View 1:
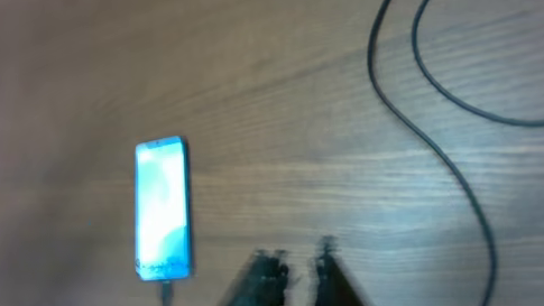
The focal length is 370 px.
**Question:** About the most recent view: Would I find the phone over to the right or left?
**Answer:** left

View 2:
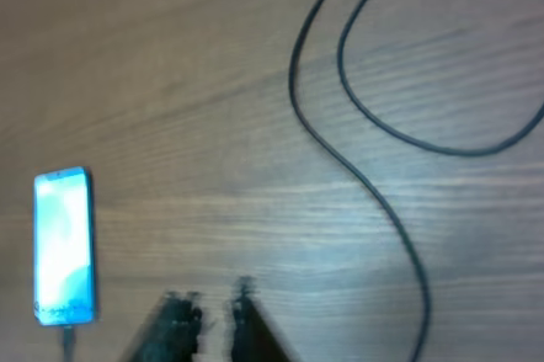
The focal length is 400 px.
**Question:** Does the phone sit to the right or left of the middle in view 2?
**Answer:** left

